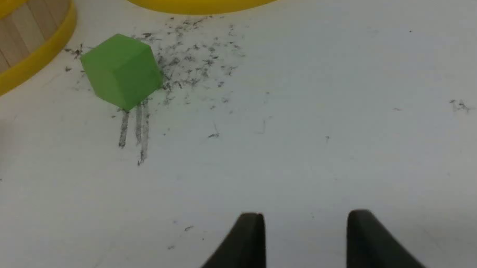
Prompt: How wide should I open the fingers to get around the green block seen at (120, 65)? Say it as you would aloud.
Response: five centimetres

